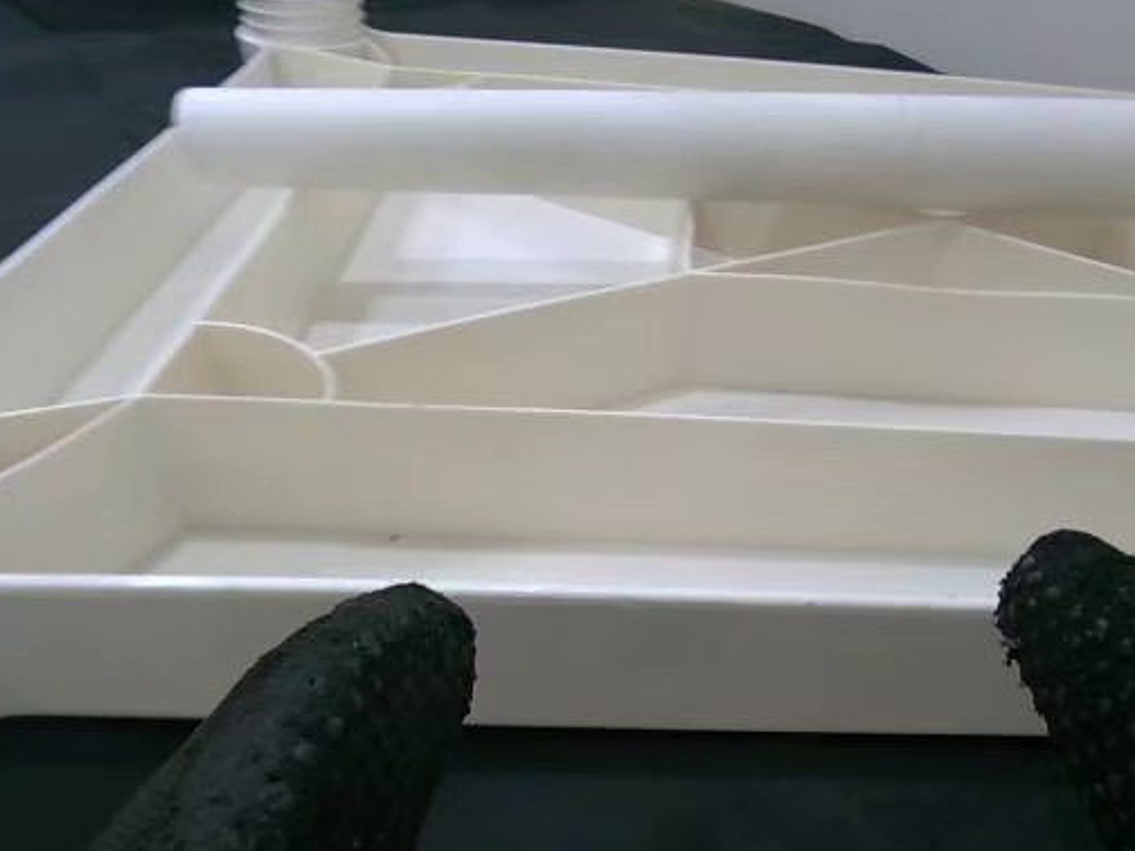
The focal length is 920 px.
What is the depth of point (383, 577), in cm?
18.1
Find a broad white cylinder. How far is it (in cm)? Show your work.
Location: (931, 151)
Opposite edges: (785, 93), (785, 196)
Size in pixels = 196 - 93 = 103 px
True size ≈ 2.4 cm
Distance = focal length · true size / size in pixels = 920 · 2.4 / 103 = 21.4 cm
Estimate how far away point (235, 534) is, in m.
0.186
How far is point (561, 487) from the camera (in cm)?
18.3
